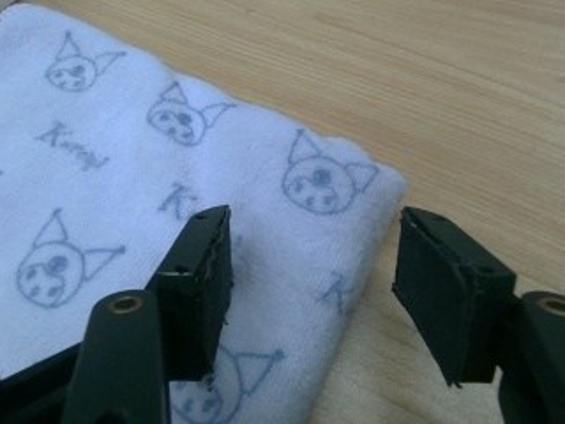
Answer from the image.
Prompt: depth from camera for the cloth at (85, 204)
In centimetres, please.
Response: 11.3 centimetres

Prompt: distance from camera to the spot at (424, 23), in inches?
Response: 7.4 inches

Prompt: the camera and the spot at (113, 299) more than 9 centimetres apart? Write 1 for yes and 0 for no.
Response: 0

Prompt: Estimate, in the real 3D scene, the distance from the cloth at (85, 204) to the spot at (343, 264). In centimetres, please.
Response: 7.7 centimetres

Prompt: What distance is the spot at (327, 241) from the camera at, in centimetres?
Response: 10.3 centimetres

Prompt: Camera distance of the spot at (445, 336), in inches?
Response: 3.0 inches

